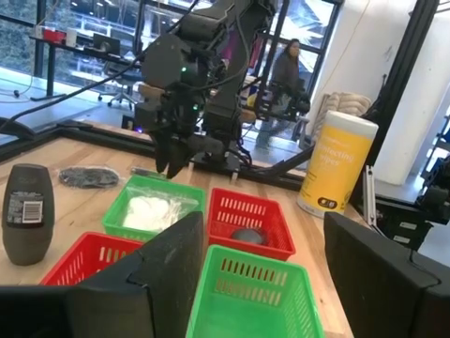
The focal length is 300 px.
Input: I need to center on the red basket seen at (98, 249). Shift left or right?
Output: left
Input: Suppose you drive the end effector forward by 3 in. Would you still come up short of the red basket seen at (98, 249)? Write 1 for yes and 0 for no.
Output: 1
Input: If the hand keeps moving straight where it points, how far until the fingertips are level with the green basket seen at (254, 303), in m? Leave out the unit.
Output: 0.181
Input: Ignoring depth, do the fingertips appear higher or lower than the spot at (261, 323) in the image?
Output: higher
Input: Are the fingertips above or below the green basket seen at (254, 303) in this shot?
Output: above
